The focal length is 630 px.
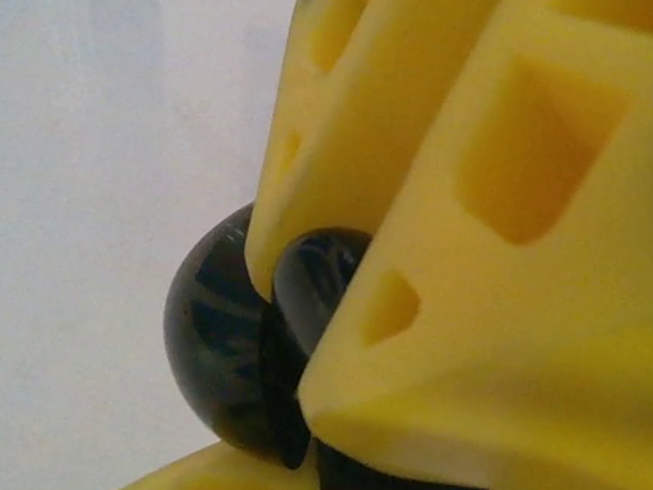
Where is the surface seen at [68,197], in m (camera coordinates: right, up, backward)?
(-0.114, 0.022, -0.290)

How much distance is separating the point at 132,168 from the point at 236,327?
262 millimetres

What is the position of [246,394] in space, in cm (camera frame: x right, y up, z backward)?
(-0.8, -1.5, -6.5)

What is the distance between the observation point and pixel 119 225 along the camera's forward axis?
0.917 feet

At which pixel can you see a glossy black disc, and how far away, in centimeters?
[216, 336], 6.7 centimeters

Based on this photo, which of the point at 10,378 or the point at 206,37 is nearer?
the point at 10,378

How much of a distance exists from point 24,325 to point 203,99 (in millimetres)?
177

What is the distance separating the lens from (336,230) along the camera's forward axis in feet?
0.197

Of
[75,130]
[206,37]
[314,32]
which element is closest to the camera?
[314,32]

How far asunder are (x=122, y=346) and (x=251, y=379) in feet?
0.597

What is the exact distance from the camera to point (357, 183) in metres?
0.061

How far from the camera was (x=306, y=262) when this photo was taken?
0.190 ft

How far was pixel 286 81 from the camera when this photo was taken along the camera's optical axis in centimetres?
7.2

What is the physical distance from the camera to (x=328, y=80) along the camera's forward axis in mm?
62

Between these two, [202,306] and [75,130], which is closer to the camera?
[202,306]

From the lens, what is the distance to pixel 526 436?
36 mm

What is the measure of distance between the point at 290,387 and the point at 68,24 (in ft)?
1.373

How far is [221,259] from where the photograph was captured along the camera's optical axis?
0.074 meters
